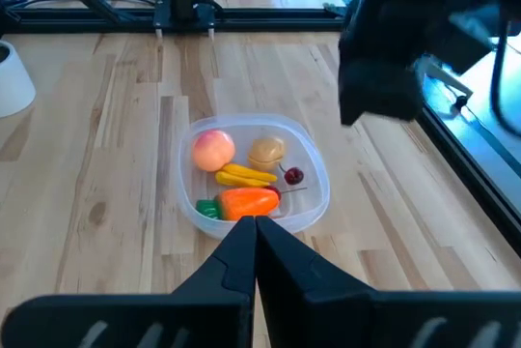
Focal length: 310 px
| the small red cherry lateral position vs fingertips (m; count right as positive) | 0.072 |
| the tan potato distance from fingertips (m) | 0.288 |
| the orange carrot forward offset from fingertips along the gripper's axis (m) | 0.210 |
| forward distance from fingertips along the gripper's axis to the small red cherry (m) | 0.266 |
